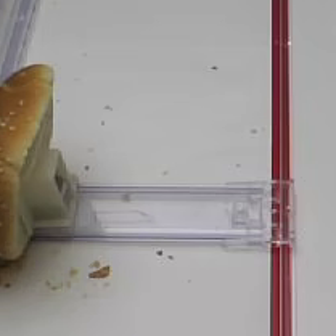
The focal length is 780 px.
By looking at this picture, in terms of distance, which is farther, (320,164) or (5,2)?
(5,2)

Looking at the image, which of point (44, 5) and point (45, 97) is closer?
point (45, 97)

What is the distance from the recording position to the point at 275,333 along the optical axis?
364 mm

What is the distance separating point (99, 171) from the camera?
0.434 meters

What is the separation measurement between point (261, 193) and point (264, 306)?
67 millimetres

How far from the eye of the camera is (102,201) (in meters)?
0.421

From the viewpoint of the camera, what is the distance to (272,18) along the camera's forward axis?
0.501 meters

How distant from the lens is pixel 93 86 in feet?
1.561

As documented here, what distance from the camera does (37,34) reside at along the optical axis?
508 mm

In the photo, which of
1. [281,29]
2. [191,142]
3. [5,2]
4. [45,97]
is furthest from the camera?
[5,2]

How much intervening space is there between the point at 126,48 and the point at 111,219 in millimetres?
129

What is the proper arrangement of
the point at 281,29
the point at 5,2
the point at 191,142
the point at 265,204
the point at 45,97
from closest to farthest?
1. the point at 45,97
2. the point at 265,204
3. the point at 191,142
4. the point at 281,29
5. the point at 5,2

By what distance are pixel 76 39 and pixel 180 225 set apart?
159 millimetres

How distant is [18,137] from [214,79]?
0.536 ft

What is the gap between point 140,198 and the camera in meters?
0.420

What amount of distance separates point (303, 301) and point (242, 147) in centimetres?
10.2

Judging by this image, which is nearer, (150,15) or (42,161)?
(42,161)

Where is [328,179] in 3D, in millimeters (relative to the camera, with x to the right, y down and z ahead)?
(87, 6, 417)

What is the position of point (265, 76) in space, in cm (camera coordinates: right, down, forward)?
(5.9, -5.5, 46.9)

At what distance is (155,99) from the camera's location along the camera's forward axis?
0.465 m

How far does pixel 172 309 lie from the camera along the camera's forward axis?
0.377 m

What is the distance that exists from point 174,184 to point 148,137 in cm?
3.7

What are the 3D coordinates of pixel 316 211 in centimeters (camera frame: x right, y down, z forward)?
(7.7, 2.3, 40.5)
